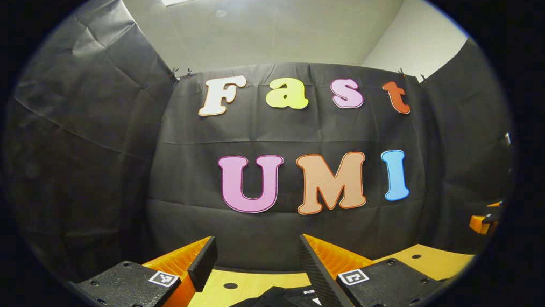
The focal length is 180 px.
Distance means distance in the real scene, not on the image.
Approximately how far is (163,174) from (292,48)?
2224 mm

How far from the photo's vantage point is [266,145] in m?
0.77

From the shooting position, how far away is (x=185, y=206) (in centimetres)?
68.8

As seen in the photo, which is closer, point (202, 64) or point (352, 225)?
point (352, 225)

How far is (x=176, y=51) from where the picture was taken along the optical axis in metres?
1.71

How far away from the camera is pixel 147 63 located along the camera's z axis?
0.59 metres

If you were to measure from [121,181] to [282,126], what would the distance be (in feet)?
2.60

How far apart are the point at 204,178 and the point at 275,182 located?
0.33m

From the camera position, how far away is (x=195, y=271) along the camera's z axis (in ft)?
0.26

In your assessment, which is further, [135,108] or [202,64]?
[202,64]

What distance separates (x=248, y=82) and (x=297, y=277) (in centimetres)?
117.4

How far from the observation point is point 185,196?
0.71 m

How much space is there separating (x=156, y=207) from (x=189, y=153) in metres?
0.38

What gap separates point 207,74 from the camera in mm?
1003

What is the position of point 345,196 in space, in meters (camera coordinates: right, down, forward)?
(0.317, 0.208, 0.663)

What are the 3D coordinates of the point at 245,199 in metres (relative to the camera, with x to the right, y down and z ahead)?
(-0.112, 0.221, 0.696)

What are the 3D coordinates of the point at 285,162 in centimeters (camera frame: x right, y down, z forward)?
(5.7, 4.6, 73.5)

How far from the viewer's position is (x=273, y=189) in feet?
2.30

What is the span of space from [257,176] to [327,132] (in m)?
0.40

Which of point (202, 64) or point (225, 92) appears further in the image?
point (202, 64)

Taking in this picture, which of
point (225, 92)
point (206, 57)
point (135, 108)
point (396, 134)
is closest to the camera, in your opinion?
point (135, 108)

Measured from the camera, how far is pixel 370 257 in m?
0.54

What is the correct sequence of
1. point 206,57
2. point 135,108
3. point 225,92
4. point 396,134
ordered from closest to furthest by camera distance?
point 135,108 < point 396,134 < point 225,92 < point 206,57
